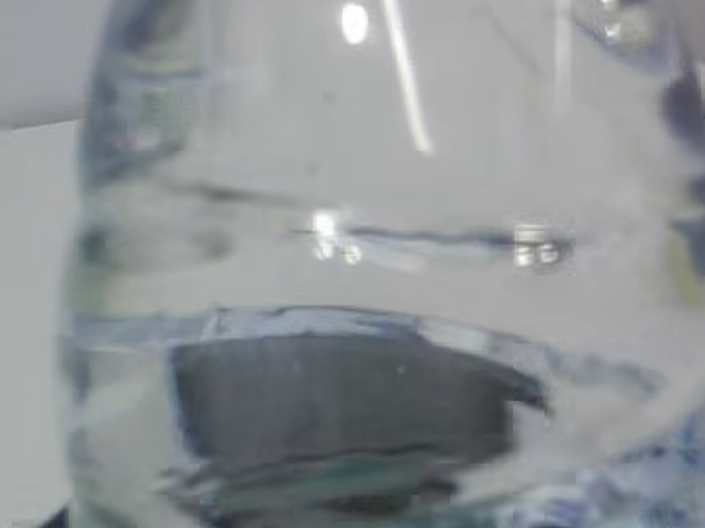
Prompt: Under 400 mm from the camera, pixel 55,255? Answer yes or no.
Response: no

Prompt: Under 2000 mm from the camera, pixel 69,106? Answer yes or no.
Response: yes

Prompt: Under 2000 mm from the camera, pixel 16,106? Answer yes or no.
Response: yes

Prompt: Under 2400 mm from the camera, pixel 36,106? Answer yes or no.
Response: yes

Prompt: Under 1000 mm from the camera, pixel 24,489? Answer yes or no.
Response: yes

